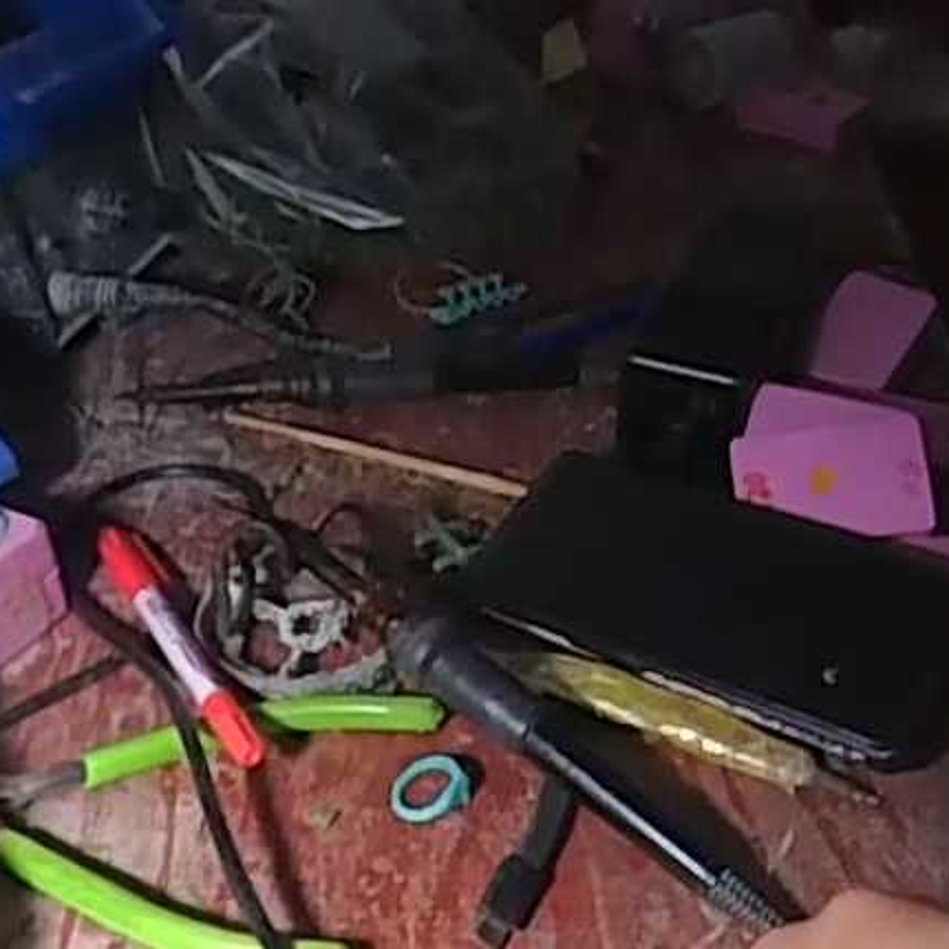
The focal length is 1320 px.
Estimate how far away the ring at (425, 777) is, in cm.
38.9
